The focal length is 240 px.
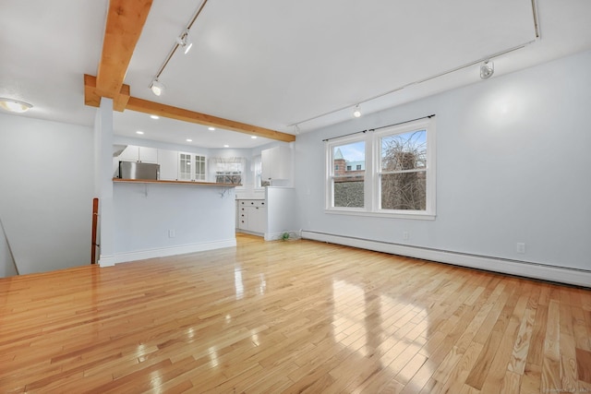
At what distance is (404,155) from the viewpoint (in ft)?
13.7

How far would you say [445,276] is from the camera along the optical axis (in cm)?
304

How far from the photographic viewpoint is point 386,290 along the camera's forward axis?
2590 mm

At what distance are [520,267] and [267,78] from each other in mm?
3970

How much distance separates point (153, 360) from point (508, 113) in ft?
14.5

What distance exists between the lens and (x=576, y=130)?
105 inches

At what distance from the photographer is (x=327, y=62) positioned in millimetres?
2805

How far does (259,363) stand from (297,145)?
509 centimetres

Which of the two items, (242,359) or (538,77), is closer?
(242,359)

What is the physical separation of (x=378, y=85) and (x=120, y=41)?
298cm

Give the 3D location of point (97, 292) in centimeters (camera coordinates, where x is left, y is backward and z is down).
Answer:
(208, -253, 100)

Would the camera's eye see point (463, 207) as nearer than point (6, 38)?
No

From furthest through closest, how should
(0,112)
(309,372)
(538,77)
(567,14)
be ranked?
(0,112) > (538,77) > (567,14) > (309,372)

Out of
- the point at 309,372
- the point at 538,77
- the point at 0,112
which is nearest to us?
the point at 309,372

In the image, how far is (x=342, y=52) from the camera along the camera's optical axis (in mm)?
2607

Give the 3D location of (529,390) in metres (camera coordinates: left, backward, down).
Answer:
(-1.19, -1.22, 0.98)

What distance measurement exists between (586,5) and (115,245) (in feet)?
19.1

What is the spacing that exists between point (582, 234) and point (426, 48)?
265 cm

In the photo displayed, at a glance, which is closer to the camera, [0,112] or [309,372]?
[309,372]

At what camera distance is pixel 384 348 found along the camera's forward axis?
1.57 metres

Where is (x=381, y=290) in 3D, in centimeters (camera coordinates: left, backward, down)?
(-93, -259, 100)

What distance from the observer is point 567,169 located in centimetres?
273

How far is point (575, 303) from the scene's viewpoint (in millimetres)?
2236
